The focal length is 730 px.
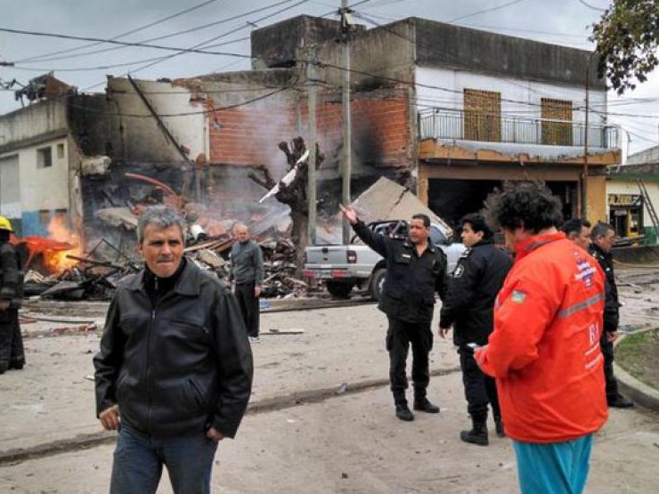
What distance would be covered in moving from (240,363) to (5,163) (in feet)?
103

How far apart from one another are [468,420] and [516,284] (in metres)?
3.67

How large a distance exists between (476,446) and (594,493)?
112cm

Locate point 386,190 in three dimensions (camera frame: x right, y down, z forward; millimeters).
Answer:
(1946, -1909, 24944)

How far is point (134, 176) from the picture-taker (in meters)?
26.2

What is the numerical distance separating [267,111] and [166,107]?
15.1 ft

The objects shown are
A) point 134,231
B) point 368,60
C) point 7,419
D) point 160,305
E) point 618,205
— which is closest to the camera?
point 160,305

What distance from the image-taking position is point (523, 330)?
2967 mm

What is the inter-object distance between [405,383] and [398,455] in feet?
3.34

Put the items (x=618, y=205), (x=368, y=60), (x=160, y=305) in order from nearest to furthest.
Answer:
(x=160, y=305), (x=368, y=60), (x=618, y=205)

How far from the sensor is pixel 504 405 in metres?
3.22

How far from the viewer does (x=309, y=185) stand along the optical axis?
2100 centimetres

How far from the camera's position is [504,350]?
9.88ft

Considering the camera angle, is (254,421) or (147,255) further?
(254,421)

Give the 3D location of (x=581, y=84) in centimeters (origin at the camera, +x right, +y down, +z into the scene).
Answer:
(1167, -758, 3454)

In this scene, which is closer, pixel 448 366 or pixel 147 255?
pixel 147 255

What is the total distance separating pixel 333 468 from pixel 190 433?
7.72 feet

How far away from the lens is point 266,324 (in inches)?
511

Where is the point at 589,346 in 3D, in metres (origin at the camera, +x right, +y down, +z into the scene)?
(1.12, 0.43, 3.20)

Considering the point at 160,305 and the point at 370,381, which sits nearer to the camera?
the point at 160,305

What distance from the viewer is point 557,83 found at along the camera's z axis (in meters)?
33.5

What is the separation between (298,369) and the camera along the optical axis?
859cm

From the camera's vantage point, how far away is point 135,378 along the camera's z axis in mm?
3035
